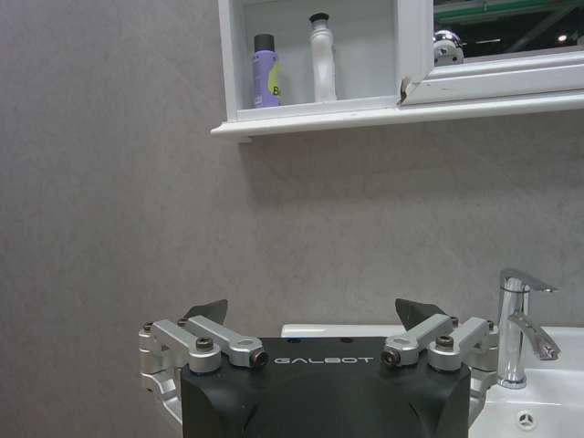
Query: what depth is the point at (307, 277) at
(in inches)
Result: 27.6 inches
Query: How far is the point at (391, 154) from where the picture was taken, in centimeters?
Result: 63.9 centimeters
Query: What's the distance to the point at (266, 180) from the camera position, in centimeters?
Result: 69.0 centimeters
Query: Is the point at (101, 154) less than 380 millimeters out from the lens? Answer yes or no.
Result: No
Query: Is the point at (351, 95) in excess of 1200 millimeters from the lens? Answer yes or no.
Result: No
